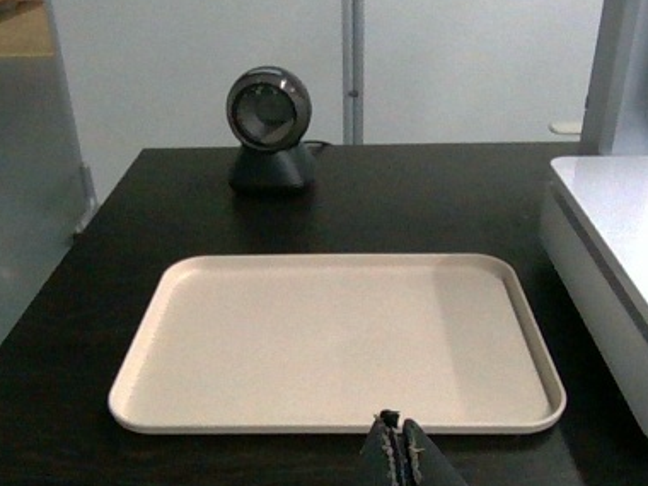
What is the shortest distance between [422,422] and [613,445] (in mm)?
117

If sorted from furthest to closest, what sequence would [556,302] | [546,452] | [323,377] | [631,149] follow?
[631,149] → [556,302] → [323,377] → [546,452]

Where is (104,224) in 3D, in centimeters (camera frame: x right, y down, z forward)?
(-22.7, -1.9, 71.7)

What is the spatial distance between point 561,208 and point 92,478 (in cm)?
40.0

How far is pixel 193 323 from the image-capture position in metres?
0.550

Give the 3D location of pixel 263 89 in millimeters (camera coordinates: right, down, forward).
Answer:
(-64, -161, 733)

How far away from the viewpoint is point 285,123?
29.29 inches

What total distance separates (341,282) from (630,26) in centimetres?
35.6

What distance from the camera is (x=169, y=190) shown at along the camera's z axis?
0.785m

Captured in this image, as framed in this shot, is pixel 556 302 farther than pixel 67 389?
Yes

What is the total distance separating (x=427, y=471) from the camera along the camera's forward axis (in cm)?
8.4

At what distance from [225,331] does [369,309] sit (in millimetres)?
116

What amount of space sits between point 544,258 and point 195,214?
35.6 cm

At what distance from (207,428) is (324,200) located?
0.368m

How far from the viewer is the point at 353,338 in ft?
1.715

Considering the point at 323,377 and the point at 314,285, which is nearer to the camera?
the point at 323,377

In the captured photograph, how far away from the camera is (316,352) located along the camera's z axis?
51.0cm

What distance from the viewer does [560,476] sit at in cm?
39.4

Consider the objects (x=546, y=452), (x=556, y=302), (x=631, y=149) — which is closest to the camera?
(x=546, y=452)

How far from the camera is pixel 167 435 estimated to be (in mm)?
440

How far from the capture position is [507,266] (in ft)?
1.922

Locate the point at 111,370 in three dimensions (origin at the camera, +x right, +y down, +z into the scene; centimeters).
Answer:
(-15.6, 9.5, 50.3)

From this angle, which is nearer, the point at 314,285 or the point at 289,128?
the point at 314,285
